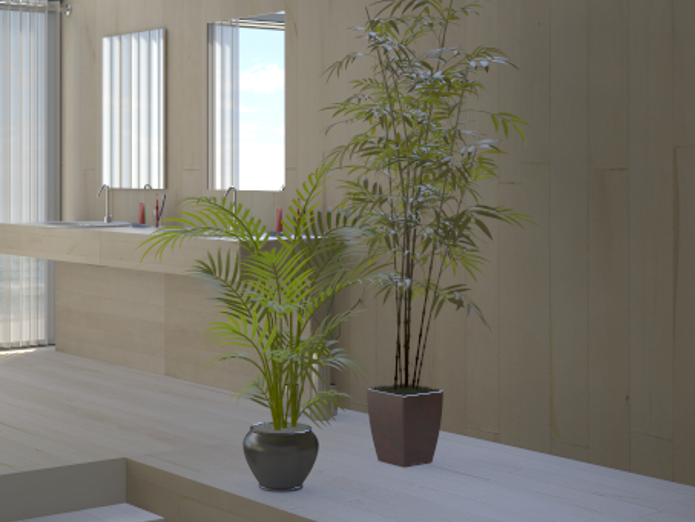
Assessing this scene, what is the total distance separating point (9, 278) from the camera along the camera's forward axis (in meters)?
7.88

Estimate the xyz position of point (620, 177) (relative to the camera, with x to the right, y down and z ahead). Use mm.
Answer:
(981, -307, 5029)

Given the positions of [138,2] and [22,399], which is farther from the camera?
[138,2]

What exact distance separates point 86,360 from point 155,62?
1.75m

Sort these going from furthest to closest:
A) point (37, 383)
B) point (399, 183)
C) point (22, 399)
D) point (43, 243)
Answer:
point (43, 243)
point (37, 383)
point (22, 399)
point (399, 183)

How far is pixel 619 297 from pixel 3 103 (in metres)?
4.22

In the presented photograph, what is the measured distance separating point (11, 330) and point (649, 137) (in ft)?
14.4

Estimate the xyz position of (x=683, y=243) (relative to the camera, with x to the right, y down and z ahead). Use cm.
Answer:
(115, -7, 484)

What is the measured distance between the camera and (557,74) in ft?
17.1

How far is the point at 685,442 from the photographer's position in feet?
16.0

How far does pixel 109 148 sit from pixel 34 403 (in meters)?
1.94

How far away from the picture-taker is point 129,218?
760 cm

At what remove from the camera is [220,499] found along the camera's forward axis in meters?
4.67

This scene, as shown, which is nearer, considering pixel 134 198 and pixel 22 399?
pixel 22 399

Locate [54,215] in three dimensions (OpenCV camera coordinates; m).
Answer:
(-1.77, -0.27, 8.08)

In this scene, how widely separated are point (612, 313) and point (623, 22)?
1058 mm

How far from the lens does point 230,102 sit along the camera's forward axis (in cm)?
683

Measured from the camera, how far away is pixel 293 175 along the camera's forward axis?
6.46 meters

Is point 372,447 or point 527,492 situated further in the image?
point 372,447

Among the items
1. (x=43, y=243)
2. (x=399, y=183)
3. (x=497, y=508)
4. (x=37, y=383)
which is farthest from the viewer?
(x=43, y=243)

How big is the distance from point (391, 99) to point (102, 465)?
1740 millimetres

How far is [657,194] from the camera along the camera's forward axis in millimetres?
4915

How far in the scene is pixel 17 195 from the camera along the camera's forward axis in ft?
25.9
